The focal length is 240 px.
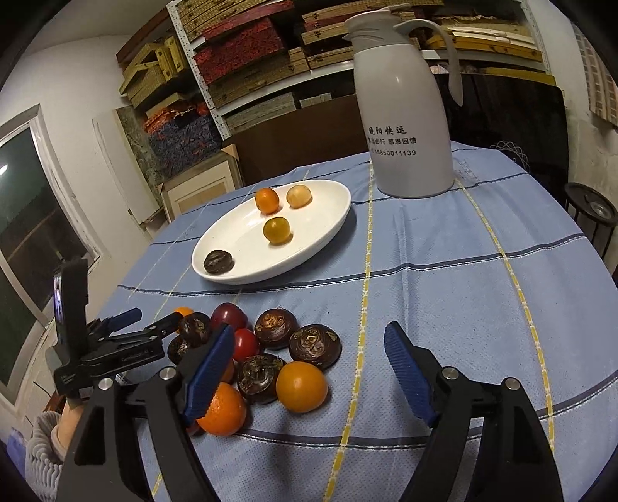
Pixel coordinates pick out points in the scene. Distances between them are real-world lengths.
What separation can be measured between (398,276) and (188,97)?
6.260ft

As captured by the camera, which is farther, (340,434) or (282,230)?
(282,230)

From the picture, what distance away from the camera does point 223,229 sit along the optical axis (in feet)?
1.358

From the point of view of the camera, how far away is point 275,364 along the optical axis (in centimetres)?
17.5

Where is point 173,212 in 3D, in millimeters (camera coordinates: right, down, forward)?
(-900, -332, 1352)

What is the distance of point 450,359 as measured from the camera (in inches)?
5.69

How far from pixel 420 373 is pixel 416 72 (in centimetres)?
34.3

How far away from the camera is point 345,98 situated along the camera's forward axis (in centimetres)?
88.8

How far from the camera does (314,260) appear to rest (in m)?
0.292

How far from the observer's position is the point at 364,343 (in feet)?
0.608

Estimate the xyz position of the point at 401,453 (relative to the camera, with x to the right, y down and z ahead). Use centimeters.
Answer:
(5.8, 12.2, 10.7)

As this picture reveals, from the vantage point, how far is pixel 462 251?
21.8 cm

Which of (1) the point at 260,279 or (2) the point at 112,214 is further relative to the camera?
(2) the point at 112,214

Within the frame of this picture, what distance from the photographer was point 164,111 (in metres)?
1.095

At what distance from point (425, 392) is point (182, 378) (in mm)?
88

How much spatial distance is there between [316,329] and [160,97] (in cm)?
179.0

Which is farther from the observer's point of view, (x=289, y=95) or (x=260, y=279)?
(x=289, y=95)

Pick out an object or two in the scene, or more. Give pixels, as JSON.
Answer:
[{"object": "sleeve", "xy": [40, 444]}]
